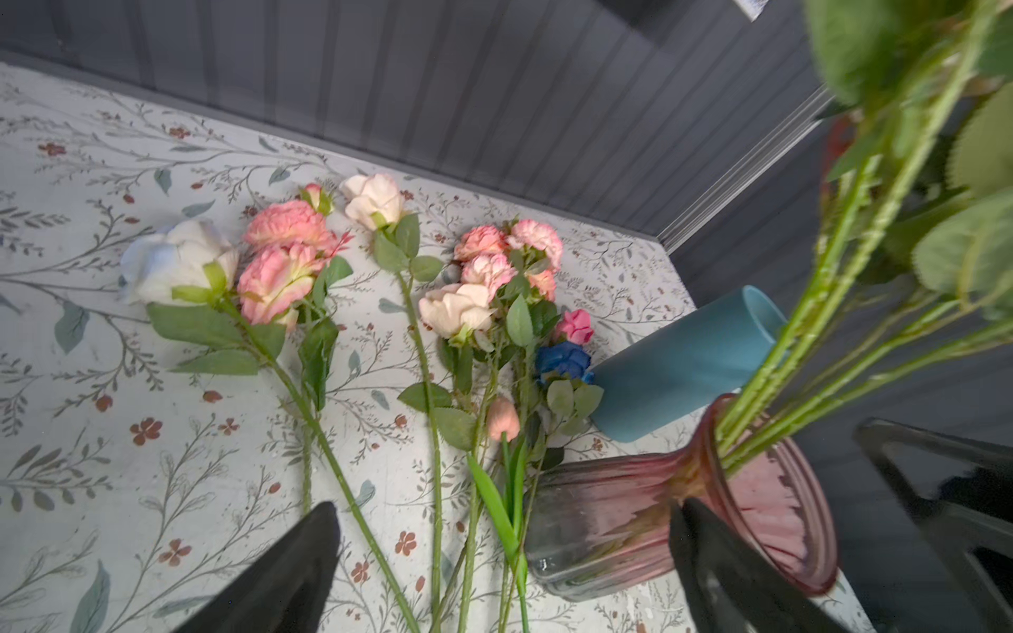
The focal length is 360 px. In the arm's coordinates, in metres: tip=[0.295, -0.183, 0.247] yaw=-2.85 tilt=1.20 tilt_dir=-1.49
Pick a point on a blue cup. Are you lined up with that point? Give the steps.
Blue cup: at (698, 359)
Spot straight below the gripper: (352, 583)
Offset right in the picture ≈ 0.244 m
Offset up in the picture ≈ 0.161 m
Picture right, in the arm's axes = (cos(yaw), sin(yaw)) = (cos(-2.85), sin(-2.85)) = (-0.958, -0.287)
Picture up, in the arm's axes = (-sin(yaw), cos(yaw)) = (0.287, -0.958)
Move = offset right × picture right + offset up × picture up = 0.244 × (-0.958, -0.287) + 0.161 × (0.287, -0.958) = (-0.188, -0.224) m
New position = tip + move = (0.295, -0.183) + (-0.188, -0.224) = (0.107, -0.407) m
Length of the move = √((-0.188)² + (-0.224)²) = 0.292 m
Lined up (within 0.02 m)? 0.292 ≥ 0.02, so no
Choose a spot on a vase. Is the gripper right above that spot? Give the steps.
Vase: at (596, 546)
Spot straight below the gripper: (352, 583)
Offset right in the picture ≈ 0.149 m
Offset up in the picture ≈ 0.020 m
Picture right, in the arm's axes = (cos(yaw), sin(yaw)) = (cos(-2.85), sin(-2.85)) = (-0.958, -0.287)
Picture up, in the arm's axes = (-sin(yaw), cos(yaw)) = (0.287, -0.958)
Move = offset right × picture right + offset up × picture up = 0.149 × (-0.958, -0.287) + 0.020 × (0.287, -0.958) = (-0.137, -0.062) m
New position = tip + move = (0.295, -0.183) + (-0.137, -0.062) = (0.158, -0.245) m
Length of the move = √((-0.137)² + (-0.062)²) = 0.150 m
Lined up (within 0.02 m)? 0.150 ≥ 0.02, so no
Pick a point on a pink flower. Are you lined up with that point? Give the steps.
Pink flower: at (490, 271)
Spot straight below the gripper: (352, 583)
Offset right in the picture ≈ 0.068 m
Offset up in the picture ≈ 0.270 m
Picture right, in the arm's axes = (cos(yaw), sin(yaw)) = (cos(-2.85), sin(-2.85)) = (-0.958, -0.287)
Picture up, in the arm's axes = (-sin(yaw), cos(yaw)) = (0.287, -0.958)
Move = offset right × picture right + offset up × picture up = 0.068 × (-0.958, -0.287) + 0.270 × (0.287, -0.958) = (0.012, -0.278) m
New position = tip + move = (0.295, -0.183) + (0.012, -0.278) = (0.307, -0.461) m
Length of the move = √(0.012² + (-0.278)²) = 0.278 m
Lined up (within 0.02 m)? 0.278 ≥ 0.02, so no
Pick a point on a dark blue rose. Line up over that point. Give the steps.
Dark blue rose: at (564, 359)
Spot straight below the gripper: (352, 583)
Offset right in the picture ≈ 0.161 m
Offset up in the picture ≈ 0.188 m
Picture right, in the arm's axes = (cos(yaw), sin(yaw)) = (cos(-2.85), sin(-2.85)) = (-0.958, -0.287)
Picture up, in the arm's axes = (-sin(yaw), cos(yaw)) = (0.287, -0.958)
Move = offset right × picture right + offset up × picture up = 0.161 × (-0.958, -0.287) + 0.188 × (0.287, -0.958) = (-0.100, -0.226) m
New position = tip + move = (0.295, -0.183) + (-0.100, -0.226) = (0.195, -0.409) m
Length of the move = √((-0.100)² + (-0.226)²) = 0.247 m
Lined up to begin with (within 0.02 m)? 0.247 ≥ 0.02, so no
